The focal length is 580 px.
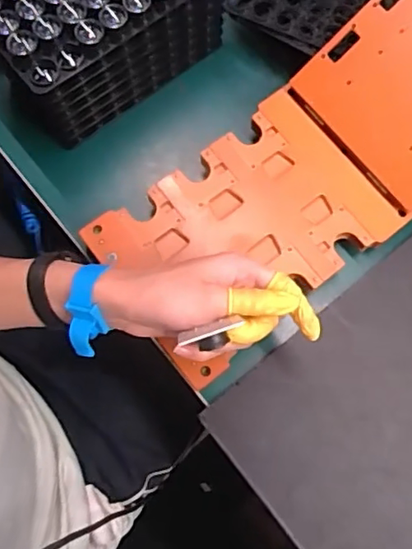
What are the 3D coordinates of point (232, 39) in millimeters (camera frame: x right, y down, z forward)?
(27, -236, 567)

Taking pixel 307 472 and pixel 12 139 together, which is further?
pixel 12 139

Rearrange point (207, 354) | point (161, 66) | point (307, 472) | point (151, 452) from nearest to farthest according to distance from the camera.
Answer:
1. point (207, 354)
2. point (307, 472)
3. point (161, 66)
4. point (151, 452)

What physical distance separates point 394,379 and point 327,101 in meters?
0.250

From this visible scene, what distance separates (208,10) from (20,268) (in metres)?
0.284

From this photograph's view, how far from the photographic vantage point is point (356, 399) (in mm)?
489

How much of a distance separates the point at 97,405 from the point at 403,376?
1.062 feet

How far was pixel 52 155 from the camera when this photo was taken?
21.56 inches

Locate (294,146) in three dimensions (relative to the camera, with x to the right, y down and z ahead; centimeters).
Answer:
(8.1, -11.7, 51.7)

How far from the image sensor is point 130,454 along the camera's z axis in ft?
2.078

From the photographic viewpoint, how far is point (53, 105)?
48.6cm

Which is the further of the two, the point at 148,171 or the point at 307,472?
the point at 148,171

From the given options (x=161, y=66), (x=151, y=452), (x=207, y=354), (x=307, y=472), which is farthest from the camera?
(x=151, y=452)

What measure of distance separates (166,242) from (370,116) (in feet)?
0.688

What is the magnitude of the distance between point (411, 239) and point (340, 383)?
0.490ft

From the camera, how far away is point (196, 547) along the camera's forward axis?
96.3 cm

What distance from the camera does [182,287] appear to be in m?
0.402

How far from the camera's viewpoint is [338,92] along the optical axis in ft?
1.640

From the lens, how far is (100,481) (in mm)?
621

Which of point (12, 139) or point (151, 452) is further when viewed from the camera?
point (151, 452)

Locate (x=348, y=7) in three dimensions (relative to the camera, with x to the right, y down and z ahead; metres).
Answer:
(0.134, -0.252, 0.525)

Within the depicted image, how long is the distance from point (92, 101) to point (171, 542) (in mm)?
743

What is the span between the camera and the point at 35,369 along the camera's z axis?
63.3 cm
